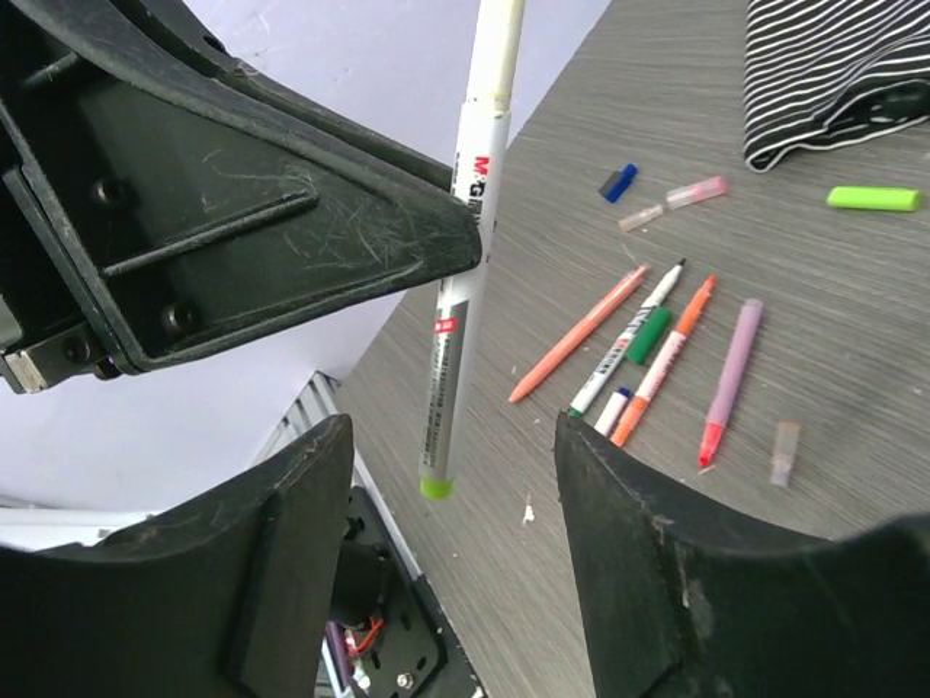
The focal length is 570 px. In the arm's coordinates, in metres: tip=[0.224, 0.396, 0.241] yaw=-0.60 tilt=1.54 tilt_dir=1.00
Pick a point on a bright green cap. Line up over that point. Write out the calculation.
Bright green cap: pixel (430, 487)
Going straight down, the gripper lands at: (448, 424)
Offset right in the image ≈ -0.012 m
Offset up in the image ≈ -0.012 m
Image right, in the arm's axes = (cos(yaw), sin(yaw)) = (cos(-0.60), sin(-0.60)) = (0.825, -0.565)
Image up, in the arm's axes = (-sin(yaw), cos(yaw)) = (0.565, 0.825)
Move = offset right * image right + offset up * image up = -0.012 * (0.825, -0.565) + (-0.012) * (0.565, 0.825) = (-0.017, -0.003) m
New position = tip + move = (0.224, 0.396) + (-0.017, -0.003) = (0.207, 0.393) m
Distance to move = sqrt((-0.017)^2 + (-0.003)^2) = 0.017 m
Lined up to begin with (within 0.02 m)? 0.017 < 0.02, so yes
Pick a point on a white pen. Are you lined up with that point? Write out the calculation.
White pen: pixel (615, 355)
Going straight down, the gripper lands at: (448, 424)
Offset right in the image ≈ -0.039 m (measured parallel to the ground, though from here the point appears right of the landing spot)
Offset up in the image ≈ 0.166 m
Image right, in the arm's axes = (cos(yaw), sin(yaw)) = (cos(-0.60), sin(-0.60)) = (0.825, -0.565)
Image up, in the arm's axes = (-sin(yaw), cos(yaw)) = (0.565, 0.825)
Move = offset right * image right + offset up * image up = -0.039 * (0.825, -0.565) + 0.166 * (0.565, 0.825) = (0.062, 0.159) m
New position = tip + move = (0.224, 0.396) + (0.062, 0.159) = (0.286, 0.555) m
Distance to move = sqrt(0.062^2 + 0.159^2) = 0.171 m
Lined up (within 0.02 m)? 0.171 >= 0.02, so no
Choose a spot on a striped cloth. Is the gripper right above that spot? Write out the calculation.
Striped cloth: pixel (837, 69)
Going straight down, the gripper lands at: (448, 424)
Offset right in the image ≈ 0.152 m
Offset up in the image ≈ 0.286 m
Image right, in the arm's axes = (cos(yaw), sin(yaw)) = (cos(-0.60), sin(-0.60)) = (0.825, -0.565)
Image up, in the arm's axes = (-sin(yaw), cos(yaw)) = (0.565, 0.825)
Move = offset right * image right + offset up * image up = 0.152 * (0.825, -0.565) + 0.286 * (0.565, 0.825) = (0.287, 0.150) m
New position = tip + move = (0.224, 0.396) + (0.287, 0.150) = (0.511, 0.546) m
Distance to move = sqrt(0.287^2 + 0.150^2) = 0.324 m
Lined up (within 0.02 m)? 0.324 >= 0.02, so no
